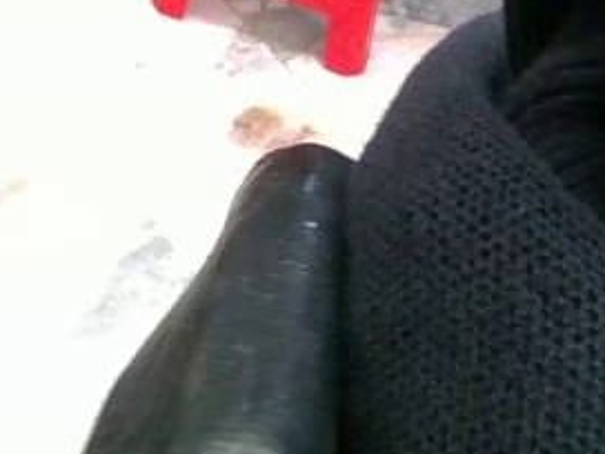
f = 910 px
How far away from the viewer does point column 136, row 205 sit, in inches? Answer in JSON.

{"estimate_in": 45}

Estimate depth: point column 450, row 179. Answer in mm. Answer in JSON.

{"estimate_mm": 65}

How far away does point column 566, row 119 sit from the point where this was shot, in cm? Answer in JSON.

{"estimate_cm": 6}

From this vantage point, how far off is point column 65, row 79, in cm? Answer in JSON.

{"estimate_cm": 125}

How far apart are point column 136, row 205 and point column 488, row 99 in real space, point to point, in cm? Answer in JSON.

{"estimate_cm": 109}

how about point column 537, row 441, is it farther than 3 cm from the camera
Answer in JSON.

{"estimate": true}

